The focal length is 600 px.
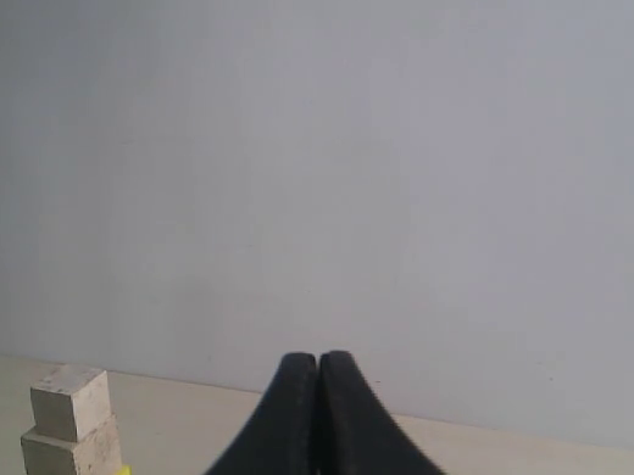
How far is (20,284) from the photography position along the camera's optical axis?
3.102ft

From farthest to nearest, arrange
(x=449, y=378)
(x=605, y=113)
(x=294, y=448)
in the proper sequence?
(x=449, y=378), (x=605, y=113), (x=294, y=448)

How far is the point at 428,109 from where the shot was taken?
0.693 m

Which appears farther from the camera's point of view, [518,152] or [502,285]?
[502,285]

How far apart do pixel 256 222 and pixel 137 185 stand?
18.0 cm

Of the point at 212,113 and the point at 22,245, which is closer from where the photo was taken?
the point at 212,113

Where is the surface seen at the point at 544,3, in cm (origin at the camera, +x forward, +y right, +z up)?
(62.9, 23.6, 24.4)

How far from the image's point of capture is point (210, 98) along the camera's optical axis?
30.01 inches

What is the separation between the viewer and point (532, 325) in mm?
732

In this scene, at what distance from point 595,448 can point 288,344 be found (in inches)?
15.99

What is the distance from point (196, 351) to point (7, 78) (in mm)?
466

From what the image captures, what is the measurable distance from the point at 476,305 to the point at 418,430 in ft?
0.607

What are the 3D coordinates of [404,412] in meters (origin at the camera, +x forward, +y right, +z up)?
(0.819, 0.118, -0.236)

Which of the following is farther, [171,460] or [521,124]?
[171,460]

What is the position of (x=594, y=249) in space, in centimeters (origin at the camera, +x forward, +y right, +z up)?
(68.7, 31.3, -1.3)

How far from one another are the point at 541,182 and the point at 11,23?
71.1cm

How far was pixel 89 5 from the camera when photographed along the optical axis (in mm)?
769

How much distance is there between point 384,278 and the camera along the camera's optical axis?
769mm

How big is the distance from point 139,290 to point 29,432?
1.393 ft

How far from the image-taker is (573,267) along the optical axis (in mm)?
699

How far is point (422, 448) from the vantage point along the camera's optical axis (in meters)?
0.752

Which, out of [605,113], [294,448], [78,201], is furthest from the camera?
[78,201]

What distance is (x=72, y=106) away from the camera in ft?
2.693
